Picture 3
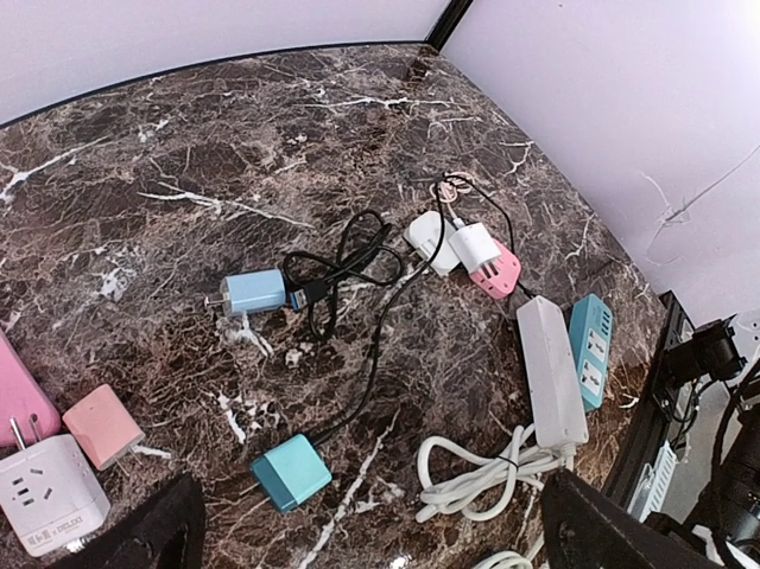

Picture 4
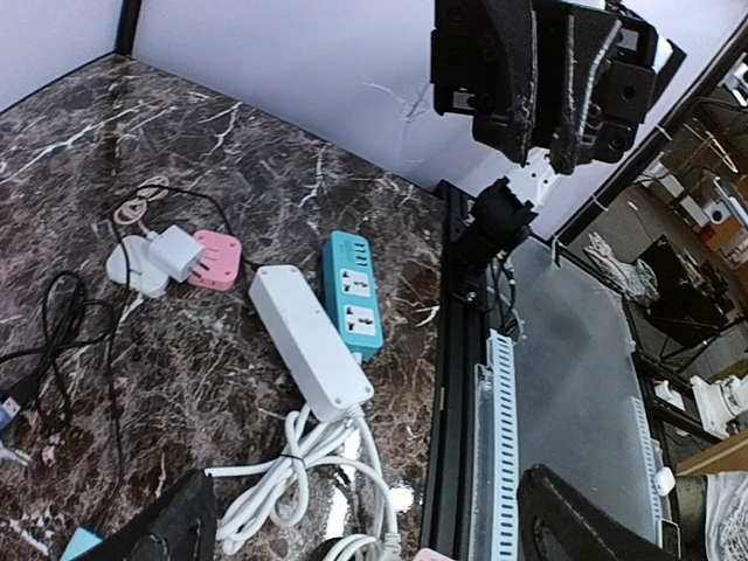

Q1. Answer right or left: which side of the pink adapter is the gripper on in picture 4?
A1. right

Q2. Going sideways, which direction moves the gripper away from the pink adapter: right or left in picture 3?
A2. right

